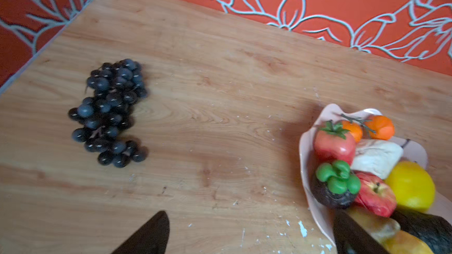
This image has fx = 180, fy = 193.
[request] left or right for the avocado at 429,227
[reply] In the photo, the avocado at 429,227 is found to the right of the gripper.
[request] To line the tool tip up with the avocado at 429,227, do you move up or down in the image?
[reply] For the jaws to point directly at the avocado at 429,227, the camera frame direction is down.
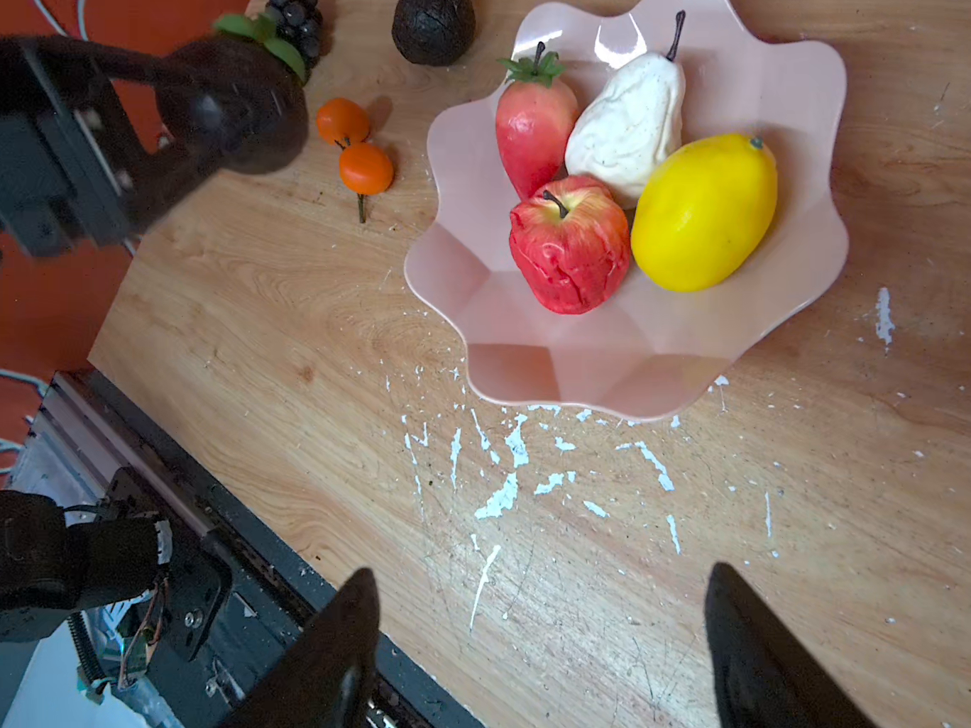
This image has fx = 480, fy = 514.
[request] left or right for the apple at 571,231
[reply] In the photo, the apple at 571,231 is found to the right of the gripper.
[request] To line the tool tip up with the dark fruit at 434,15, do you move up or down in the image?
[reply] For the jaws to point directly at the dark fruit at 434,15, the camera frame direction is up.
